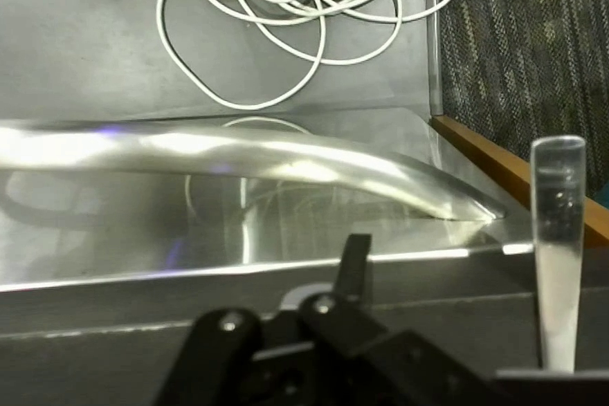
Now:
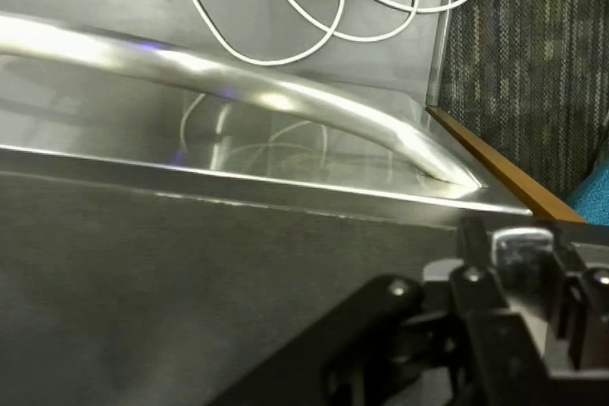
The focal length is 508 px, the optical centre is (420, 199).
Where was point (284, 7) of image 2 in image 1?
[265, 44]
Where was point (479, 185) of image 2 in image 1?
[492, 216]
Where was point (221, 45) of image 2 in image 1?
[209, 98]
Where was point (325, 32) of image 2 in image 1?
[312, 62]
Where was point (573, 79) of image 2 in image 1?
[582, 56]
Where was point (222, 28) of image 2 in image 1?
[207, 79]
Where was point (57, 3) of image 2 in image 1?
[40, 90]
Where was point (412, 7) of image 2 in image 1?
[397, 17]
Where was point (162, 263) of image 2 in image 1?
out of view
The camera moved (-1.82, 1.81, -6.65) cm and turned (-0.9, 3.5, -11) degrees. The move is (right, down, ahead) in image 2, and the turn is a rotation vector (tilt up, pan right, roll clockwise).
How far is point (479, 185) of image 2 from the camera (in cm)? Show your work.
Same point in image 1: (492, 216)
Lens distortion: small
Corrected for the turn = (492, 216) rotated by (0.9, -3.5, 11) degrees = (457, 218)
Disparity in y = 218 - 185 = 33 px
Pixels from centre = 218 - 199 = 19 px
Depth = (focal length × move down - pixels from centre × move ahead) / disparity = (508 × 1.81 - 19 × (-6.65)) / 33 = (919.48 - (-126.35)) / 33 = 1045.83 / 33 = 31.7 cm
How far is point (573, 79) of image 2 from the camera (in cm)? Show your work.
Same point in image 1: (582, 56)
Lens distortion: small
Corrected for the turn = (582, 56) rotated by (0.9, -3.5, 11) degrees = (574, 80)
Disparity in x = 574 - 573 = 1 px, too small to triangulate
Depth ≈ 112.4 cm
